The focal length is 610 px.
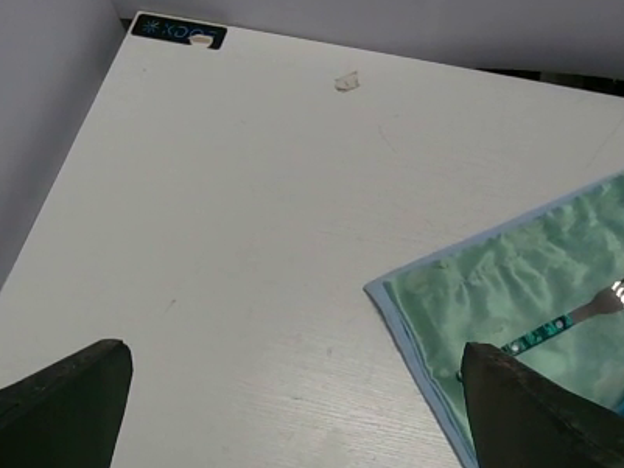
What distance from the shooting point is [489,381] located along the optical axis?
12.8cm

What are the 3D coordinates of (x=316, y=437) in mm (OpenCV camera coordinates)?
(4, 175, 512)

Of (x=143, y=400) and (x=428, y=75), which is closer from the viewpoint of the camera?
(x=143, y=400)

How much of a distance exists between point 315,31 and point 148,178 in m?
0.26

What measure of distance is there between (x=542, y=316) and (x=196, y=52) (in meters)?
0.48

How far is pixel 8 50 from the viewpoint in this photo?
597 mm

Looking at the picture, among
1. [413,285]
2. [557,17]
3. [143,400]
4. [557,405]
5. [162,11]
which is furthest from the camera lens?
[162,11]

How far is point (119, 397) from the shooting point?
142mm

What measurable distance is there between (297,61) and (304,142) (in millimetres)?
113

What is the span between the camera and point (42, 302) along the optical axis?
1.914 ft

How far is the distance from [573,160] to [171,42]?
467 mm

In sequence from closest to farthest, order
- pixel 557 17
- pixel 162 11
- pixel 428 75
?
pixel 557 17 < pixel 428 75 < pixel 162 11

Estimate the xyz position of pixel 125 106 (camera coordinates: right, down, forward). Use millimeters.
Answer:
(-207, -140, 690)

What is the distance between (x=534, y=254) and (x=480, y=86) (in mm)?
209

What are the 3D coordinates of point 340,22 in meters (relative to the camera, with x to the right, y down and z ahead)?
(0.032, -0.236, 0.706)

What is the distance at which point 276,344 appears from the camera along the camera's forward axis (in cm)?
55.4

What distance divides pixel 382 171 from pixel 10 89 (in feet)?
1.23

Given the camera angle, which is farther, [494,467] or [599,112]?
[599,112]

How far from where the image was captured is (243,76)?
0.70 m

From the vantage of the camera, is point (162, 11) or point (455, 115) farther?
point (162, 11)

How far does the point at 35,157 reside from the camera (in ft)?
2.18

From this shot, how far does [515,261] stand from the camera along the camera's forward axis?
1.902ft

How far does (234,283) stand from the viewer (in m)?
0.58
